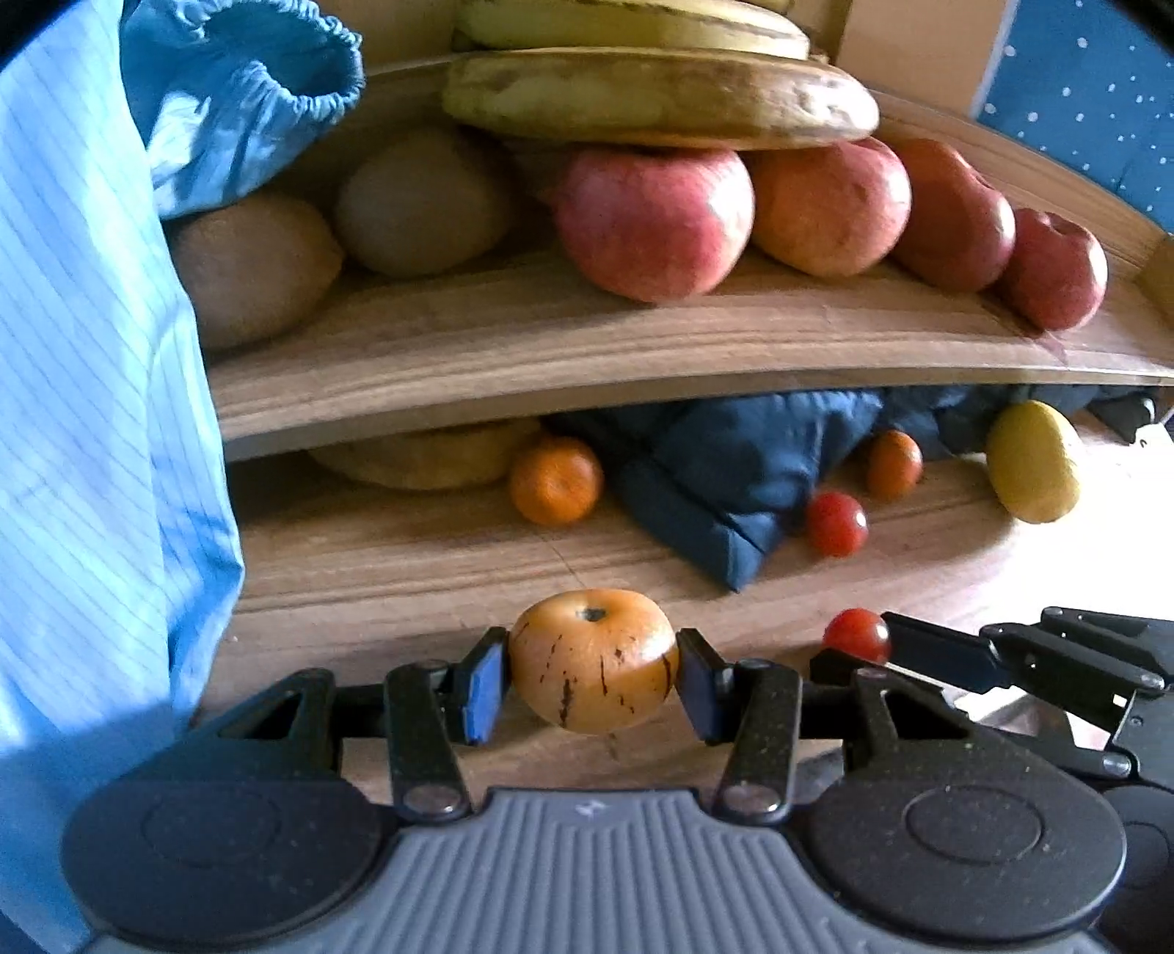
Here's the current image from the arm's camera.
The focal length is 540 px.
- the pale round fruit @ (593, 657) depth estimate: 12.6 cm.
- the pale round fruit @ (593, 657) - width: 4.3 cm.
